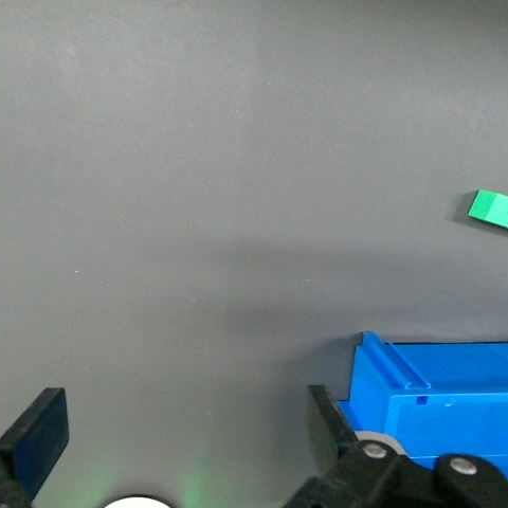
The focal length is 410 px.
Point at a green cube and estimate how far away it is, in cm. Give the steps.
Pixel: (491, 206)
Endpoints: (490, 223), (499, 193)
Span in the image = √((499 - 490)² + (223 - 193)²) = 31 px
Actual span ≈ 3.7 cm
Depth = focal length · actual span / span in the image = 410 · 3.7 / 31 = 48.9 cm
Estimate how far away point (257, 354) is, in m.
0.591
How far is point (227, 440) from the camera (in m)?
0.634
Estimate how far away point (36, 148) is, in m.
0.499
